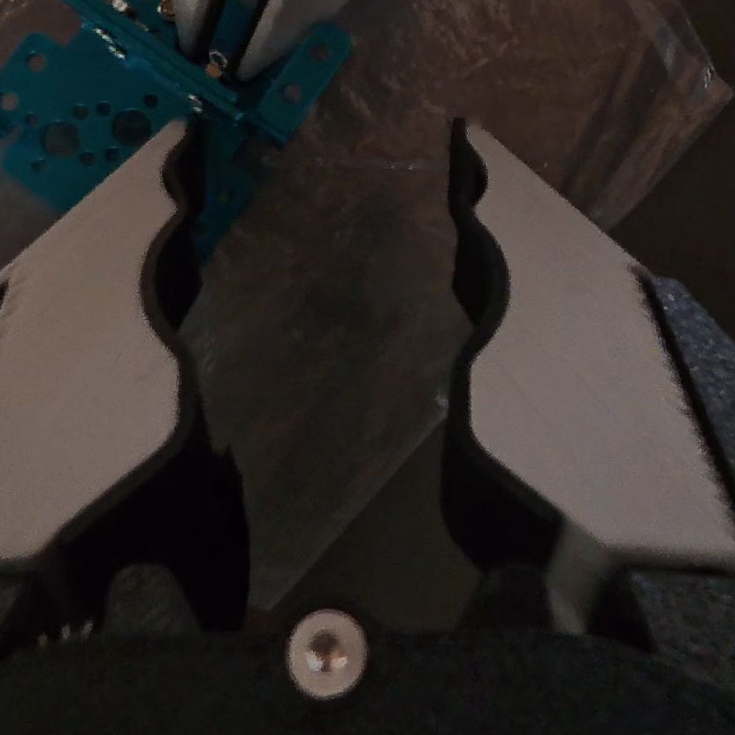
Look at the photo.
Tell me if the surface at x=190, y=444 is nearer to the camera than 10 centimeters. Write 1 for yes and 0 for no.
1
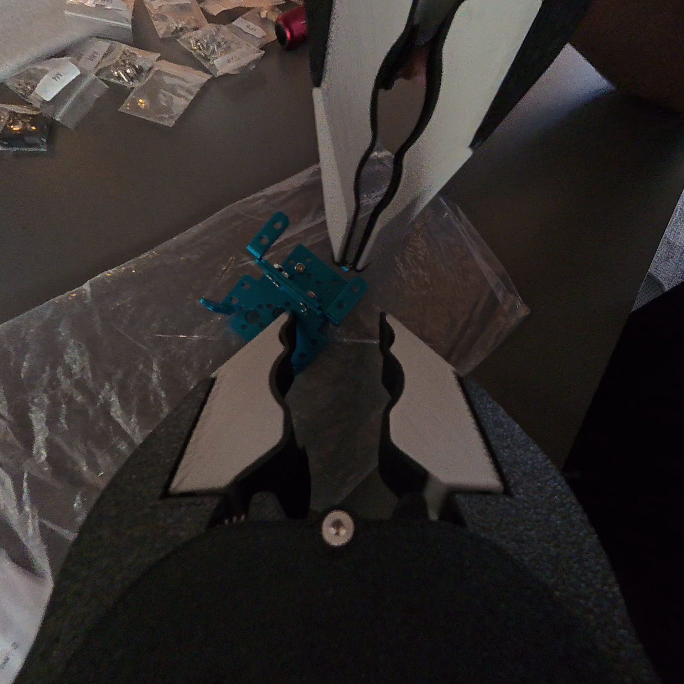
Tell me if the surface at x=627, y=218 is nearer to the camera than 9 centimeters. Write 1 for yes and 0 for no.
0
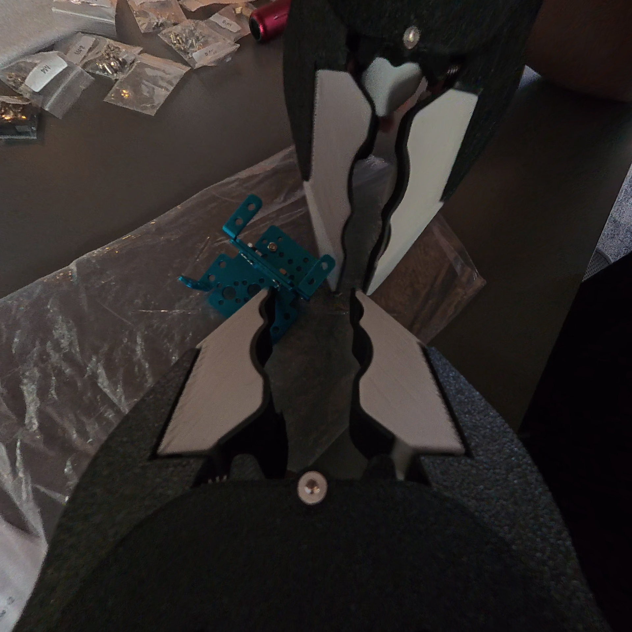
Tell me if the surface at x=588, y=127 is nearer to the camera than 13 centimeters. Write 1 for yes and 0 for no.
0
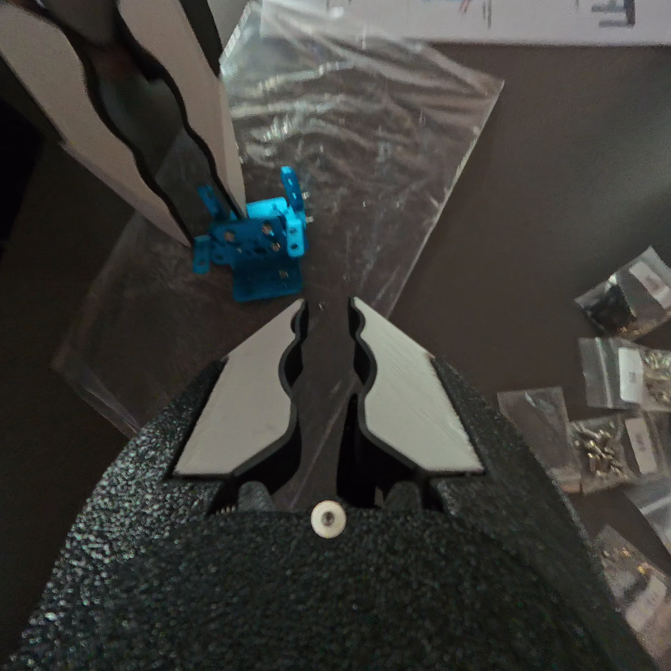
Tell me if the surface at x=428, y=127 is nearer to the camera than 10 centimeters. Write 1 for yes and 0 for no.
0
